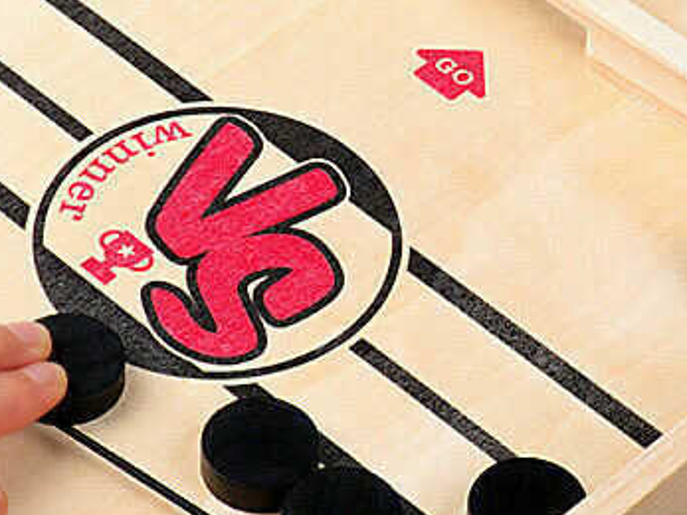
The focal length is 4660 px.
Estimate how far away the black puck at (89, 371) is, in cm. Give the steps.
Edge pixels: (71, 312), (70, 429)
True size ~ 2.9 cm
Size in the image = sqrt((71 - 70)**2 + (429 - 312)**2) = 117 px
Distance from the camera = focal length * true size / size in the image = 4660 * 2.9 / 117 = 115.5 cm
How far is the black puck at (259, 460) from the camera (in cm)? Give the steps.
Edge pixels: (199, 452), (320, 452)
True size ~ 2.9 cm
Size in the image = 320 - 199 = 121 px
Distance from the camera = focal length * true size / size in the image = 4660 * 2.9 / 121 = 111.7 cm
